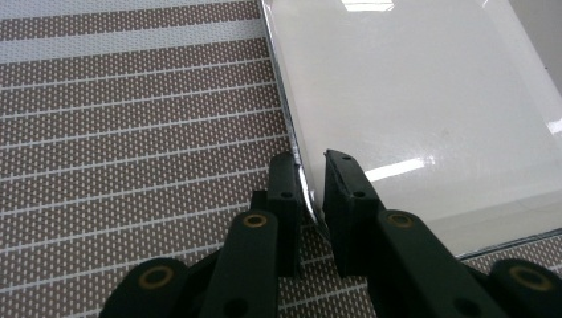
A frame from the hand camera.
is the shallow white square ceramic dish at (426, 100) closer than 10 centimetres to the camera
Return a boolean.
False

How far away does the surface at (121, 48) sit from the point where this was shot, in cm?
12.5

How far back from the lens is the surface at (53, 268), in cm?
9.6

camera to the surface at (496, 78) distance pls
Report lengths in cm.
14.1

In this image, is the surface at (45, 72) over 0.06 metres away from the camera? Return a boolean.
True

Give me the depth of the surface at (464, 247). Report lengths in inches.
3.8

